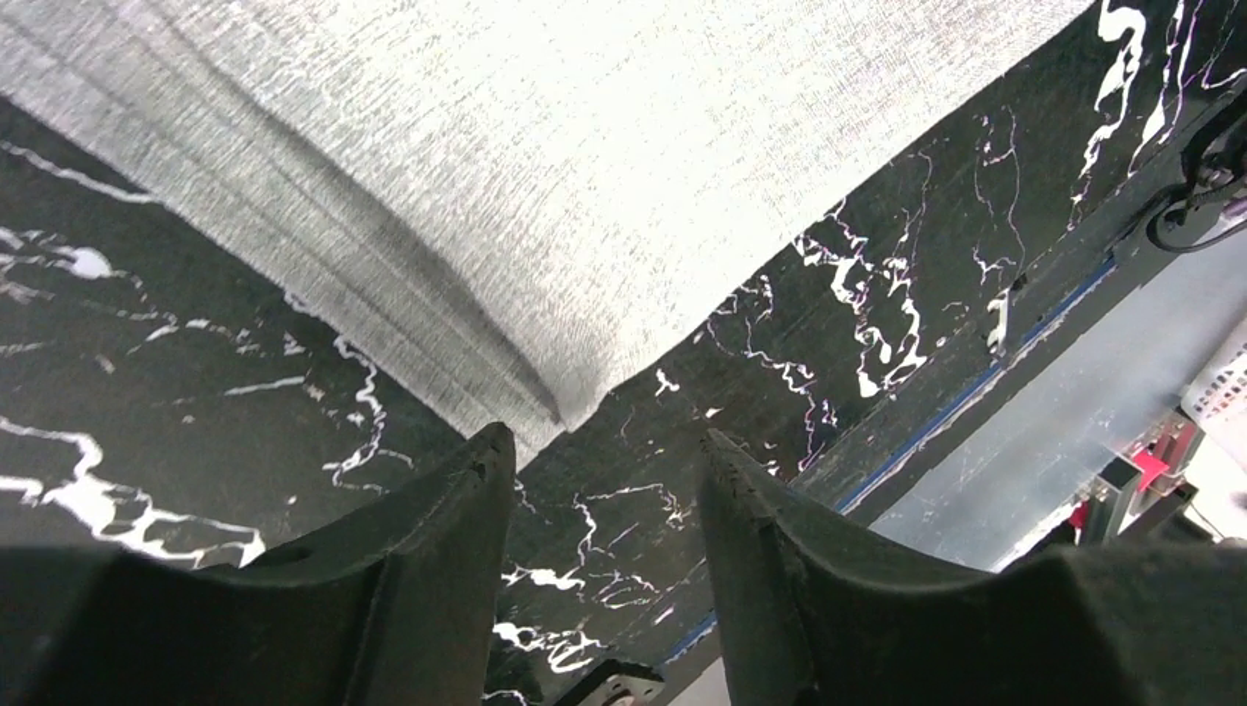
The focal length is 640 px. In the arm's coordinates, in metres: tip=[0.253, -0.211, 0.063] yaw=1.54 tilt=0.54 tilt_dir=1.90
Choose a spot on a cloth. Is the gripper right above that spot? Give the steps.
Cloth: pixel (508, 175)
Spot straight below the gripper: (528, 336)
Gap right in the picture ≈ -0.001 m
Gap up in the picture ≈ 0.047 m
Picture right, in the arm's axes = (cos(yaw), sin(yaw)) = (cos(1.54), sin(1.54)) = (0.031, 1.000)
Picture up, in the arm's axes = (-sin(yaw), cos(yaw)) = (-1.000, 0.031)
Move = gap right × picture right + gap up × picture up = -0.001 × (0.031, 1.000) + 0.047 × (-1.000, 0.031) = (-0.047, 0.000) m
Goal = tip + move = (0.253, -0.211) + (-0.047, 0.000) = (0.206, -0.211) m
Distance to move = √((-0.047)² + 0.000²) = 0.047 m
Lined up (within 0.02 m)? 0.047 ≥ 0.02, so no
